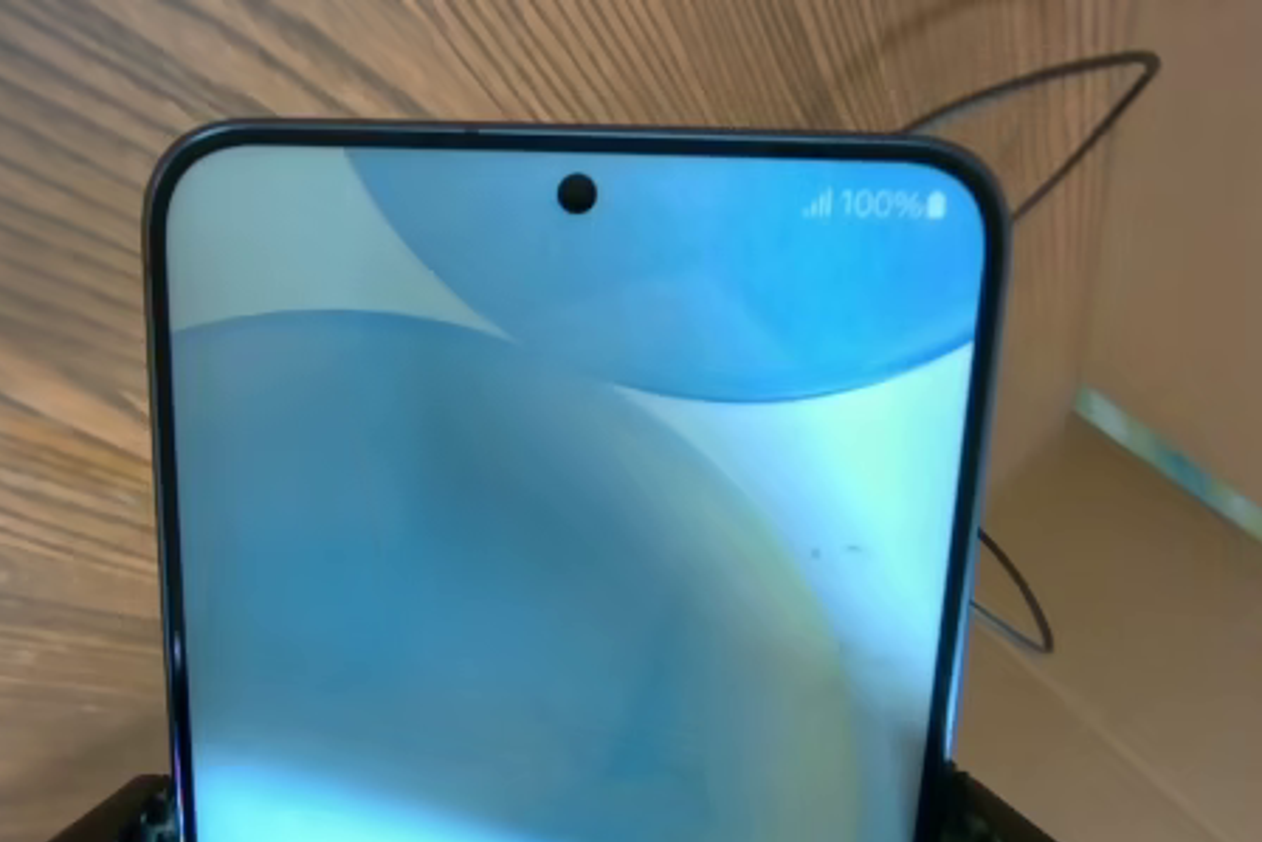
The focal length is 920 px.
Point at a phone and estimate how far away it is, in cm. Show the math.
Location: (570, 367)
Opposite edges: (164, 567), (970, 567)
Size in the image = 970 − 164 = 806 px
Physical size ≈ 7.5 cm
Distance from the camera = focal length × physical size ÷ size in the image = 920 × 7.5 ÷ 806 = 8.6 cm
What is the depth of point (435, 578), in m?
0.087
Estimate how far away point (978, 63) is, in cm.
36.8
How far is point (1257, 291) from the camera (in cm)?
52.0
